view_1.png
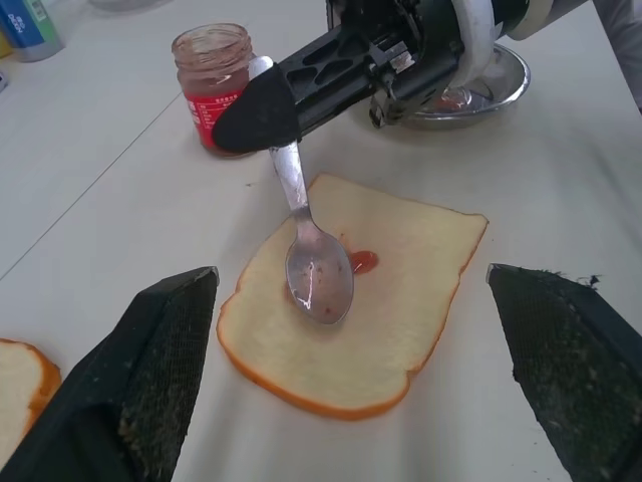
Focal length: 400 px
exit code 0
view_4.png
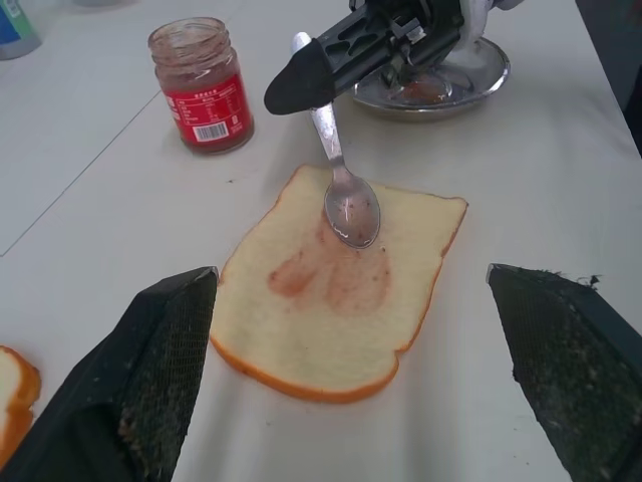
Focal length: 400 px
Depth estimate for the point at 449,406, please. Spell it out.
sixteen centimetres

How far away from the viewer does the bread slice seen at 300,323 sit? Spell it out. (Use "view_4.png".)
nineteen centimetres

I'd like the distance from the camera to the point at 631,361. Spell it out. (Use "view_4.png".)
six centimetres

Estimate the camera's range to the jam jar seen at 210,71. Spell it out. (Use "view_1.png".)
twenty-six centimetres

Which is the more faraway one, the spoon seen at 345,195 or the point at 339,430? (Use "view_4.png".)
the spoon seen at 345,195

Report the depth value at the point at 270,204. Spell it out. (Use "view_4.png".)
twenty-six centimetres

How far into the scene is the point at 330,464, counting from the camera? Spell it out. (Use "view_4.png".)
fifteen centimetres

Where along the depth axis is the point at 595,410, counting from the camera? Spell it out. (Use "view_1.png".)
six centimetres

